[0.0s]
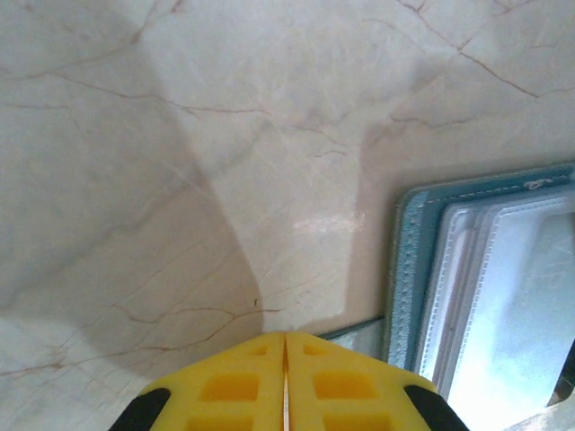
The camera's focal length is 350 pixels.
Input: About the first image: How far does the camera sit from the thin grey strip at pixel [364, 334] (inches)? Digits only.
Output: 4.2
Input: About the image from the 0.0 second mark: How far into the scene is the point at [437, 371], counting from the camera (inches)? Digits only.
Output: 4.6
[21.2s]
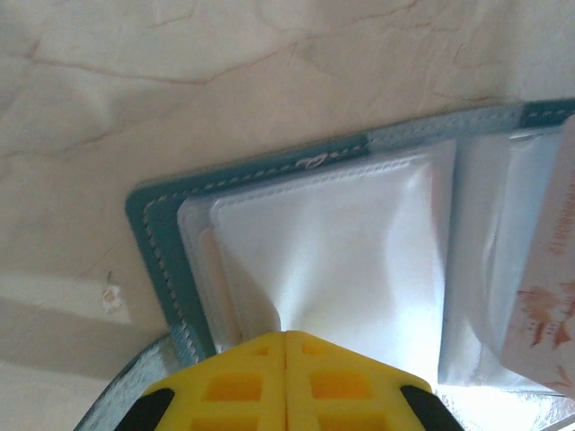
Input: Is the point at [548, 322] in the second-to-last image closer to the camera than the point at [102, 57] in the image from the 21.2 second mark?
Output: no
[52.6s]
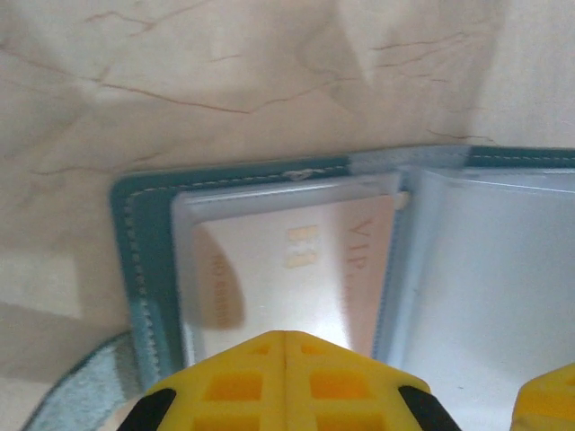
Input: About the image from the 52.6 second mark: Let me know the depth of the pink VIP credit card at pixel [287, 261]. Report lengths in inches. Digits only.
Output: 3.8
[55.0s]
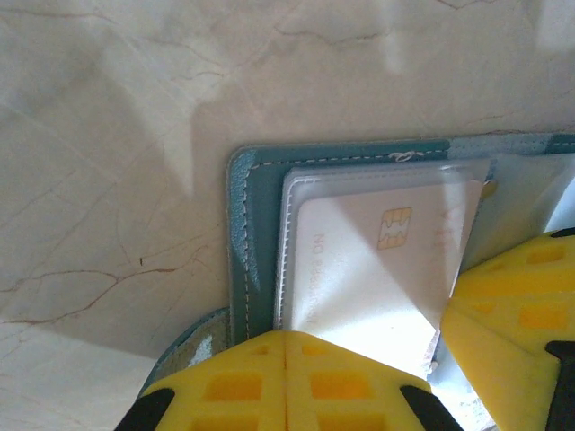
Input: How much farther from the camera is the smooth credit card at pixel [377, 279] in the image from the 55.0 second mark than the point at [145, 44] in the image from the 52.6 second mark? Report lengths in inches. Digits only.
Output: 1.1
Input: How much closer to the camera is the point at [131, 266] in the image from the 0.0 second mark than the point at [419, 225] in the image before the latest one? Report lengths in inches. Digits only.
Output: 1.5
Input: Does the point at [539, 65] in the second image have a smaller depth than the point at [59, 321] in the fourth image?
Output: no
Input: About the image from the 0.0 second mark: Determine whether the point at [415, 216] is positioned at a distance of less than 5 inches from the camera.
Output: yes
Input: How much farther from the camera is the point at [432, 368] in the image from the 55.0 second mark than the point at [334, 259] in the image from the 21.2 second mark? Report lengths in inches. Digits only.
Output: 1.5
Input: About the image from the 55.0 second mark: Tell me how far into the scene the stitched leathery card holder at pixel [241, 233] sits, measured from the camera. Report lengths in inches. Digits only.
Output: 3.1
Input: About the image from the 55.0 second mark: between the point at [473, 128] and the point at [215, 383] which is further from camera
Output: point at [473, 128]
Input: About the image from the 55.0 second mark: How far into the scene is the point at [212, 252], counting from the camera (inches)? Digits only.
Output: 3.2
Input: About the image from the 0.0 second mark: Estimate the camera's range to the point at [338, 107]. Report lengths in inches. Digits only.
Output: 3.0
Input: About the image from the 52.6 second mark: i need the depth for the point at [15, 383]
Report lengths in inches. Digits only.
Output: 3.2
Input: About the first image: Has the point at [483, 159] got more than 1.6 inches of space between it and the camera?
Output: yes
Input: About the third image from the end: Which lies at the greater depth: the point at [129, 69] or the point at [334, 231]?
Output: point at [334, 231]
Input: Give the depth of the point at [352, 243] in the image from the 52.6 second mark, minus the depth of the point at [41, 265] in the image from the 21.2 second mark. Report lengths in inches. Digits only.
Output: 1.0
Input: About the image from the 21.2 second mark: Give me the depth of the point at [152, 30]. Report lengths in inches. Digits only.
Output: 2.6
